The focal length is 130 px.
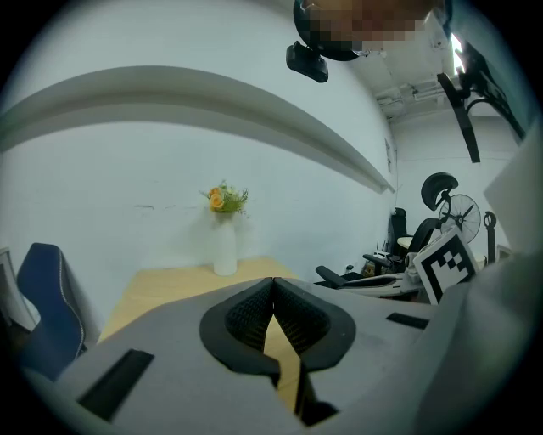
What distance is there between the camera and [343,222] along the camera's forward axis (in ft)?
3.806

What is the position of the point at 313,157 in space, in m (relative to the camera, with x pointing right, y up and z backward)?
(0.316, 0.431, -0.880)

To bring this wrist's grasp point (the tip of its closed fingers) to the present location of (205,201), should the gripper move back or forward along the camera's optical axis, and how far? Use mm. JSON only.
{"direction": "forward", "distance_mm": 429}

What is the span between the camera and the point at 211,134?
1.708 feet

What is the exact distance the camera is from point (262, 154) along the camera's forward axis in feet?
2.183

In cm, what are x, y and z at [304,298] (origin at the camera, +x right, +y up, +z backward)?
(2.0, -5.0, -6.8)

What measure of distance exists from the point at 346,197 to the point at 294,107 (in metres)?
0.965

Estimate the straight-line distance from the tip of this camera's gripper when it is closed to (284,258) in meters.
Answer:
0.722

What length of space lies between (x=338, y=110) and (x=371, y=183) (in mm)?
1312

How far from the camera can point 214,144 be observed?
0.533m

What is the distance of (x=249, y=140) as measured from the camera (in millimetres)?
621

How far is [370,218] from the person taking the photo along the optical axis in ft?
5.311

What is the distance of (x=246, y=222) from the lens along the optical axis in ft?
2.114

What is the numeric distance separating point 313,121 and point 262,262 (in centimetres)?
87.5

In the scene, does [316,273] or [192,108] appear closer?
[192,108]

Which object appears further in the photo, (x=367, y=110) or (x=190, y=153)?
(x=367, y=110)

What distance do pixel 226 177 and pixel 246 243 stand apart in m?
0.347

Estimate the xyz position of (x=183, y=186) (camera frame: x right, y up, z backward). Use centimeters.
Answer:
(-37.7, 12.6, -48.5)

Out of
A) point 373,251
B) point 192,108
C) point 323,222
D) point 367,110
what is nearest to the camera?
point 192,108

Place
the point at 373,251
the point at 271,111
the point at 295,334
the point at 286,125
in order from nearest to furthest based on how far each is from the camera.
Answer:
the point at 295,334 < the point at 271,111 < the point at 286,125 < the point at 373,251

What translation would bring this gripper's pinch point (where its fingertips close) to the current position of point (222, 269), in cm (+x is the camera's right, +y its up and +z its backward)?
(-20.0, -16.3, -36.1)

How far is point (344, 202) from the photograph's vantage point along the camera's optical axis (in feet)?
3.788

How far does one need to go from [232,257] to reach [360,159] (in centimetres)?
143.8

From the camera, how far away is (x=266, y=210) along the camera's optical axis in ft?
2.302

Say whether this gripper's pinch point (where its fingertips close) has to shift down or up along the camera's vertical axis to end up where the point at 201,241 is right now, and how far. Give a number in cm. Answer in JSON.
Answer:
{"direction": "down", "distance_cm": 6.6}

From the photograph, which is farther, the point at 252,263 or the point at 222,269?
the point at 252,263

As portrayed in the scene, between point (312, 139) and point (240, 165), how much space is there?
2.058ft
